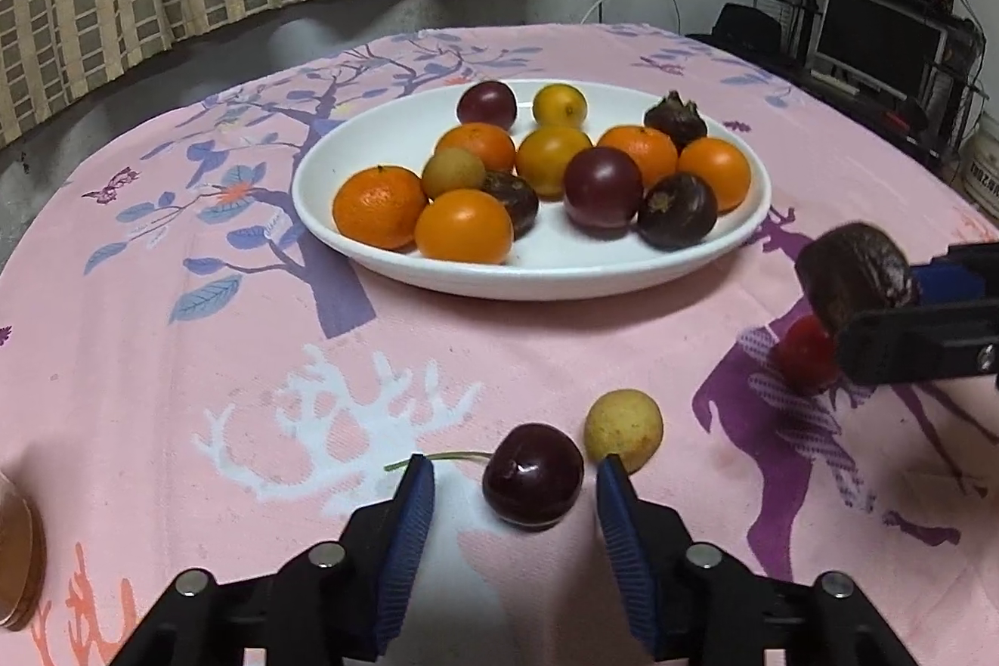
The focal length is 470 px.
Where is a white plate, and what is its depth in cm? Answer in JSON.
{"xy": [551, 273], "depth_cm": 14.8}
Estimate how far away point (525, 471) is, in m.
0.121
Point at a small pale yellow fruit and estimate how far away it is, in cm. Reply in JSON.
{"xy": [623, 423], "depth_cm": 13.3}
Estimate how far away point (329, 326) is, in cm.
18.3
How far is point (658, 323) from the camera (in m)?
0.182
